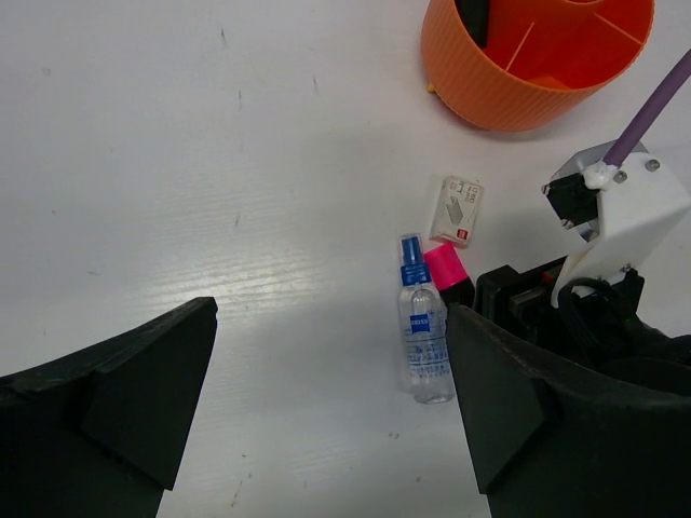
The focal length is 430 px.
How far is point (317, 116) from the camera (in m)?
0.356
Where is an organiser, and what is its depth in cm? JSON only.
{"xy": [518, 87], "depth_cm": 28.2}
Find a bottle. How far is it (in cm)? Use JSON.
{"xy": [423, 324], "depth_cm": 32.0}
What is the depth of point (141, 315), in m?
0.326
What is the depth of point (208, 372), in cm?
32.7
